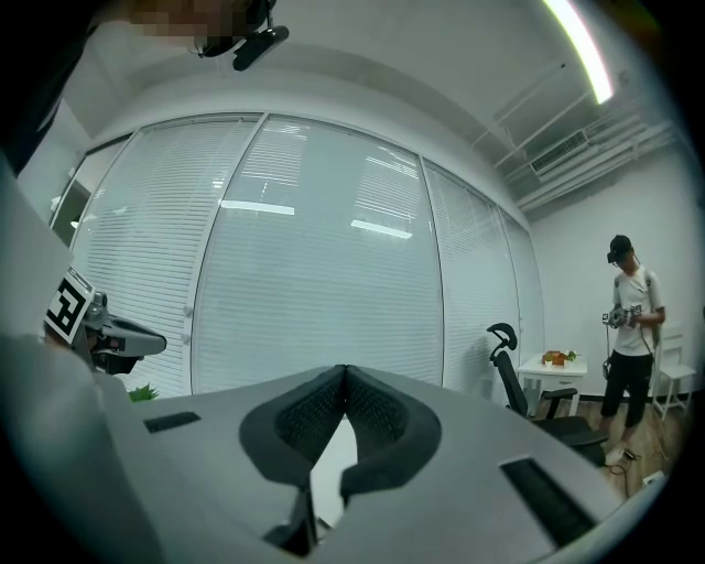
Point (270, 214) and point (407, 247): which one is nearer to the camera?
point (270, 214)
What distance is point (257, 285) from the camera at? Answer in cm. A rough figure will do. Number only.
54
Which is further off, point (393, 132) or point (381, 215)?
point (393, 132)
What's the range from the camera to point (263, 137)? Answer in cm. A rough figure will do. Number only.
66
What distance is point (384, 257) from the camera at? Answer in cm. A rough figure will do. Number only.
72
